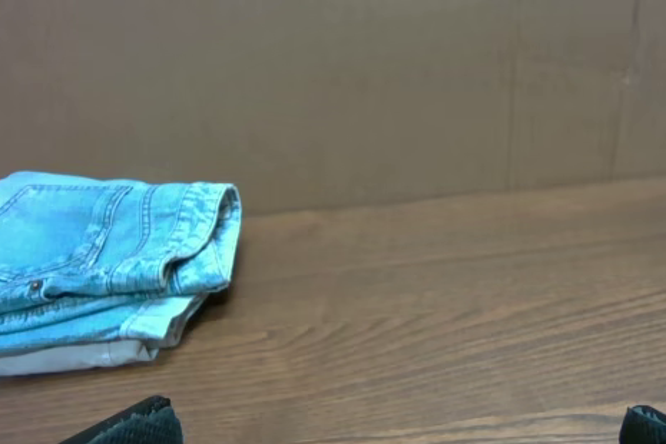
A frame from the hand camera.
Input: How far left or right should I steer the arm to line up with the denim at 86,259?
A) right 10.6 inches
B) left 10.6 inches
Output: B)
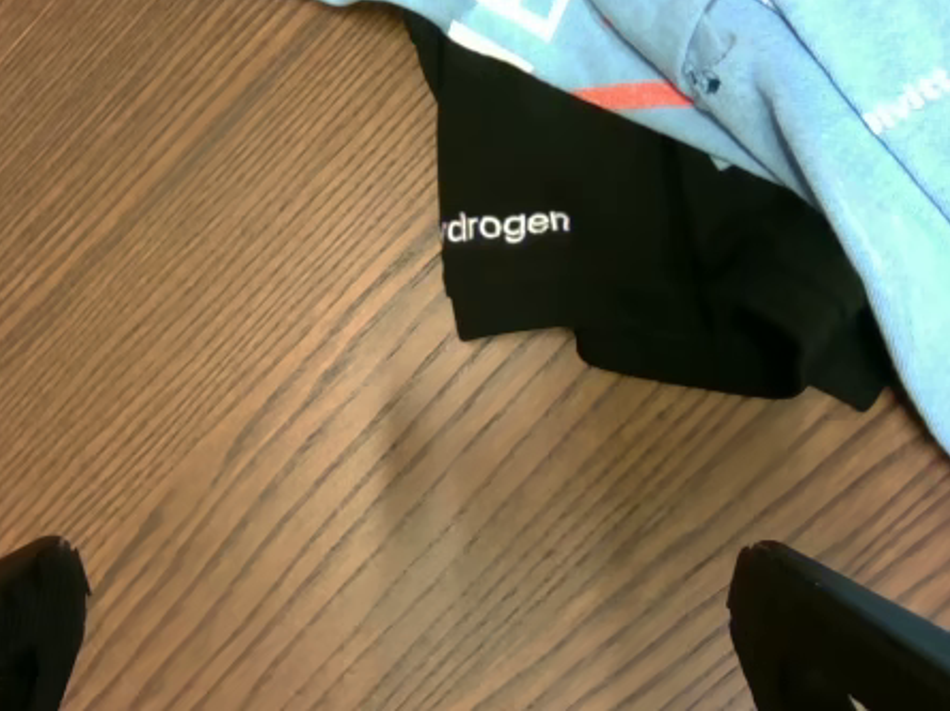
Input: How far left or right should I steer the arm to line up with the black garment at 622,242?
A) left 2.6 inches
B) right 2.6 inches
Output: B)
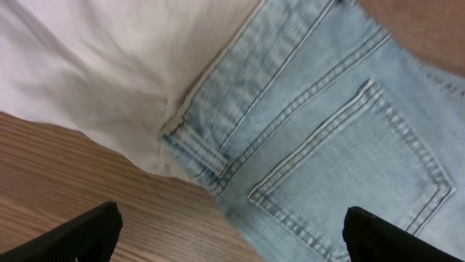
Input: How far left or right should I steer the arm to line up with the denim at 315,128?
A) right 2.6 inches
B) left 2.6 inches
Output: A)
